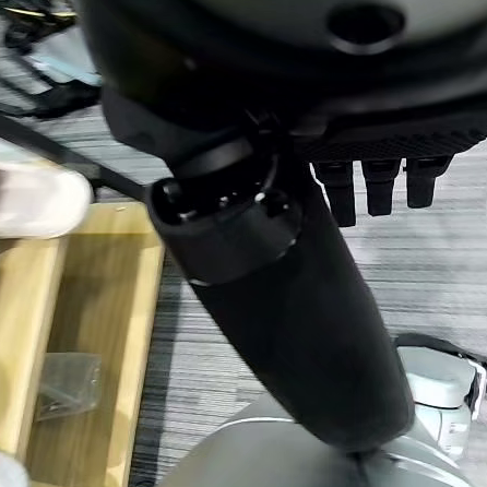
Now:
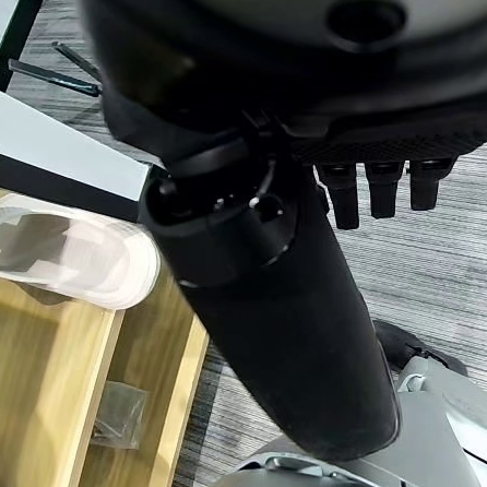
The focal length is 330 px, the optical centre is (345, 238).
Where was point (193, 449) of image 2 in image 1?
[155, 416]
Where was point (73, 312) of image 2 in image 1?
[16, 257]
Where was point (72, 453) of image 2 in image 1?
[25, 376]
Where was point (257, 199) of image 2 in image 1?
on the gripper
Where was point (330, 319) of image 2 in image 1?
on the gripper
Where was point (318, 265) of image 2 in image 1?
on the gripper
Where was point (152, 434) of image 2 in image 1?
[109, 394]
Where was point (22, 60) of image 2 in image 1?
out of view
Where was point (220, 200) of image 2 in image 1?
on the gripper
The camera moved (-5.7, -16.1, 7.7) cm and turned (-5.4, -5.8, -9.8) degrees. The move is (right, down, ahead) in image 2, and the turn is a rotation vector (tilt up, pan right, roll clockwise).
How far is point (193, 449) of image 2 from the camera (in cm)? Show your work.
Match in image 1: (155, 416)
Lens distortion: small
With the camera's turn undone = (155, 416) rotated by (5.4, 5.8, 9.8) degrees = (181, 341)
Parallax in y = 341 − 449 = -108 px
Pixels from centre = 341 − 238 = 103 px
Depth = (focal length × move down − pixels from centre × move ahead) / parallax = (330 × (-16.1) − 103 × 7.7) / (-108) = (-5313 − 793.1) / (-108) = -6106.1 / (-108) = 56.5 cm
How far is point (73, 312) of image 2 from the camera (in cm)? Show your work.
Match in image 1: (16, 257)
Lens distortion: small
With the camera's turn undone = (16, 257) rotated by (5.4, 5.8, 9.8) degrees = (79, 177)
Parallax in y = 177 − 312 = -135 px
Pixels from centre = 177 − 238 = -61 px
Depth = (focal length × move down − pixels from centre × move ahead) / parallax = (330 × (-16.1) − (-61) × 7.7) / (-135) = (-5313 − (-469.7)) / (-135) = -4843.3 / (-135) = 35.9 cm
